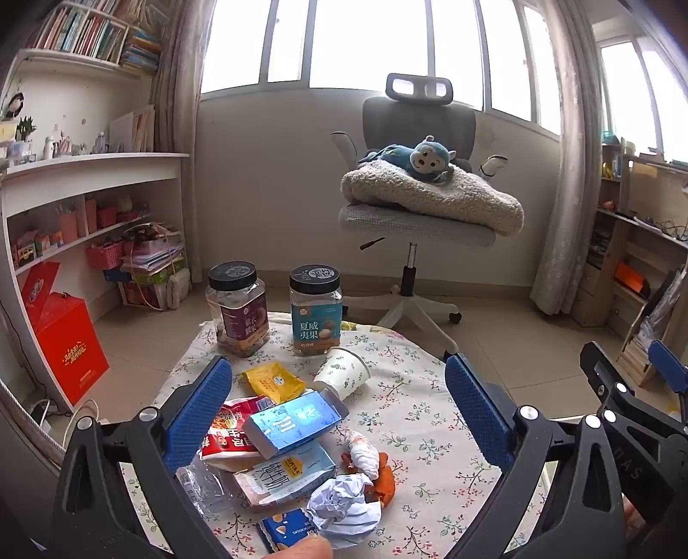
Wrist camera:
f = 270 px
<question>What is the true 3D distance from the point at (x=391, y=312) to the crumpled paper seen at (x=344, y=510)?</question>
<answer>82.8cm</answer>
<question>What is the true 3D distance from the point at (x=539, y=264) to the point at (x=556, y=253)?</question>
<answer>16.3cm</answer>
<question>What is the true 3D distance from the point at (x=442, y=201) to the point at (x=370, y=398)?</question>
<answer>52.8cm</answer>
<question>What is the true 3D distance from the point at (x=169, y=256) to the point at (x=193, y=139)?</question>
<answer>60.1cm</answer>
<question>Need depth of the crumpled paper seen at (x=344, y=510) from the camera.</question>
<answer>18.8cm</answer>
